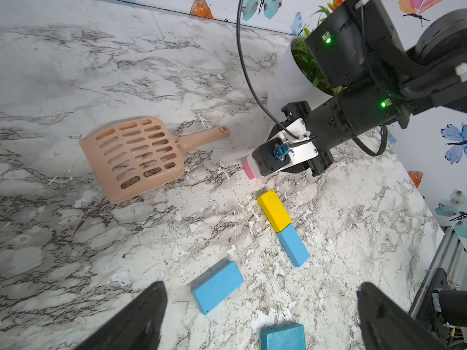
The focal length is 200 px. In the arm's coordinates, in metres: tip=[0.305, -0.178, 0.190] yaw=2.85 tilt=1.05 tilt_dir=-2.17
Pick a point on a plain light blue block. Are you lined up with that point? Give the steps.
Plain light blue block: at (218, 287)
Going straight down, the gripper lands at: (193, 291)
Error right in the image ≈ 0.029 m
Error up in the image ≈ 0.005 m
Image right, in the arm's axes = (cos(yaw), sin(yaw)) = (cos(2.85), sin(2.85)) = (-0.958, 0.287)
Image up, in the arm's axes = (-sin(yaw), cos(yaw)) = (-0.287, -0.958)
Move = error right · image right + error up · image up = 0.029 · (-0.958, 0.287) + 0.005 · (-0.287, -0.958) = (-0.029, 0.004) m
Target = tip + move = (0.305, -0.178) + (-0.029, 0.004) = (0.276, -0.174) m
Distance to move = √((-0.029)² + 0.004²) = 0.029 m
Lined up (within 0.02 m)? 0.029 ≥ 0.02, so no
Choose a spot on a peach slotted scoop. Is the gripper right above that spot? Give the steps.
Peach slotted scoop: at (134, 153)
Going straight down, the gripper lands at: (193, 291)
Error right in the image ≈ -0.095 m
Error up in the image ≈ 0.139 m
Image right, in the arm's axes = (cos(yaw), sin(yaw)) = (cos(2.85), sin(2.85)) = (-0.958, 0.287)
Image up, in the arm's axes = (-sin(yaw), cos(yaw)) = (-0.287, -0.958)
Move = error right · image right + error up · image up = -0.095 · (-0.958, 0.287) + 0.139 · (-0.287, -0.958) = (0.051, -0.160) m
Target = tip + move = (0.305, -0.178) + (0.051, -0.160) = (0.356, -0.338) m
Distance to move = √(0.051² + (-0.160)²) = 0.168 m
Lined up (within 0.02 m)? 0.168 ≥ 0.02, so no
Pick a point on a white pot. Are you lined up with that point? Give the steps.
White pot: at (292, 88)
Going straight down, the gripper lands at: (193, 291)
Error right in the image ≈ 0.107 m
Error up in the image ≈ 0.292 m
Image right, in the arm's axes = (cos(yaw), sin(yaw)) = (cos(2.85), sin(2.85)) = (-0.958, 0.287)
Image up, in the arm's axes = (-sin(yaw), cos(yaw)) = (-0.287, -0.958)
Move = error right · image right + error up · image up = 0.107 · (-0.958, 0.287) + 0.292 · (-0.287, -0.958) = (-0.186, -0.249) m
Target = tip + move = (0.305, -0.178) + (-0.186, -0.249) = (0.119, -0.427) m
Distance to move = √((-0.186)² + (-0.249)²) = 0.311 m
Lined up (within 0.02 m)? 0.311 ≥ 0.02, so no
